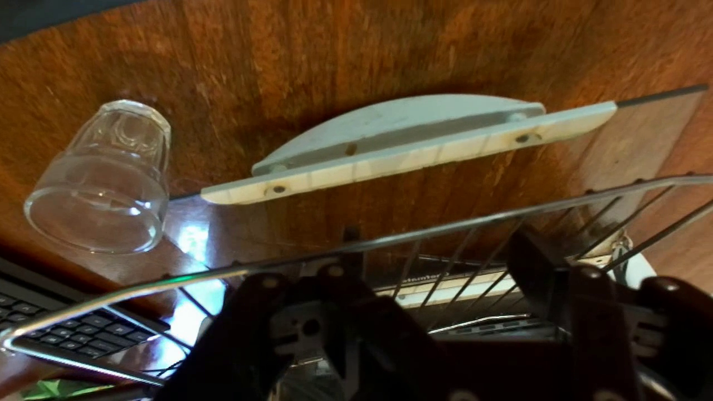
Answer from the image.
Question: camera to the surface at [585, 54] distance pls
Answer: 20.1 centimeters.

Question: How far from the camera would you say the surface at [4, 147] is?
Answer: 22.4 centimeters.

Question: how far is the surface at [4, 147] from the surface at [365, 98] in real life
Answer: 19.9 centimeters.

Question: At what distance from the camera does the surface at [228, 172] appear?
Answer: 25.2 centimeters.

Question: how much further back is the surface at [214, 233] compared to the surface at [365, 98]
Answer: 9.2 centimeters.

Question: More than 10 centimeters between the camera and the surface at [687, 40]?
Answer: Yes.

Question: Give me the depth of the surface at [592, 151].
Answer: 25.6 centimeters.

